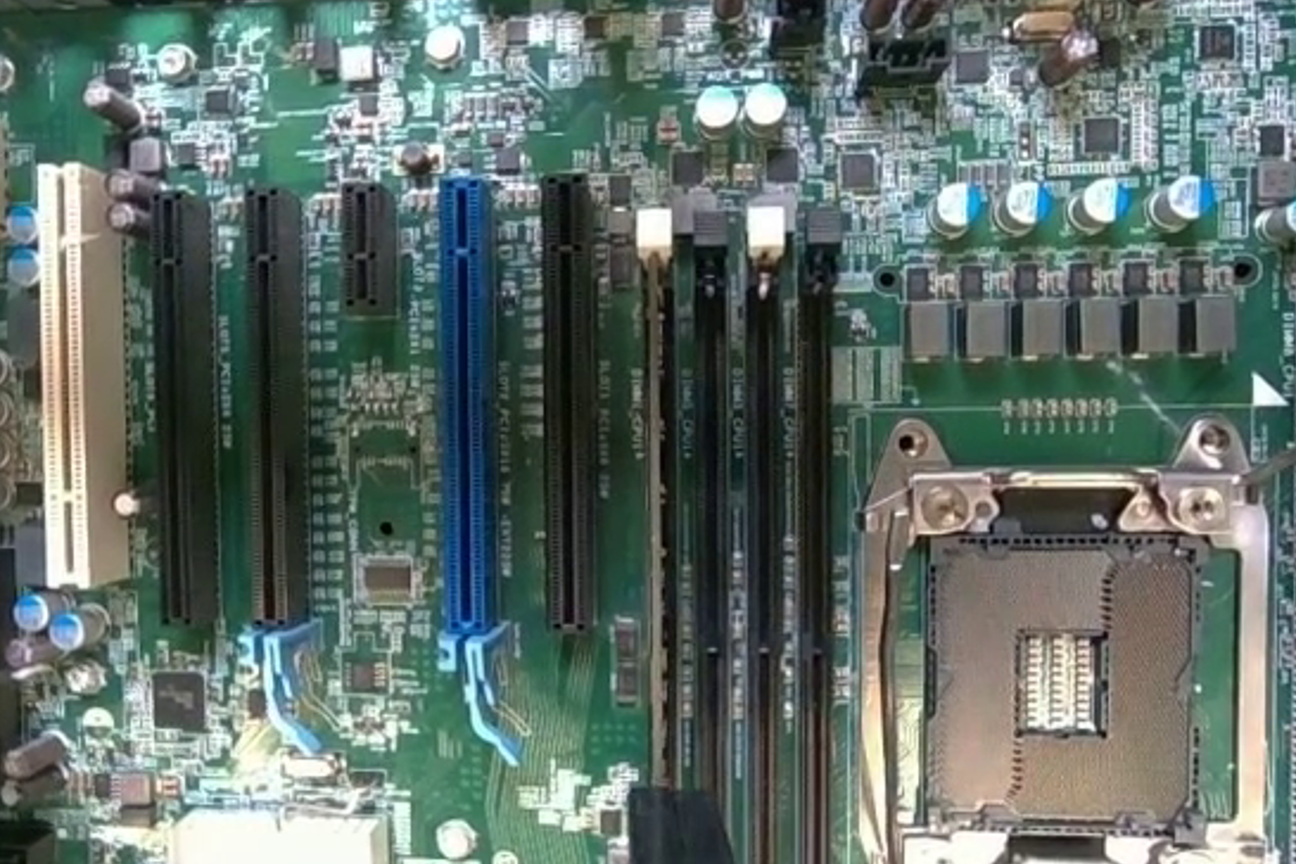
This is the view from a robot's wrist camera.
Judging by the image, how wide do you think the processor socket is?
4.7 cm wide.
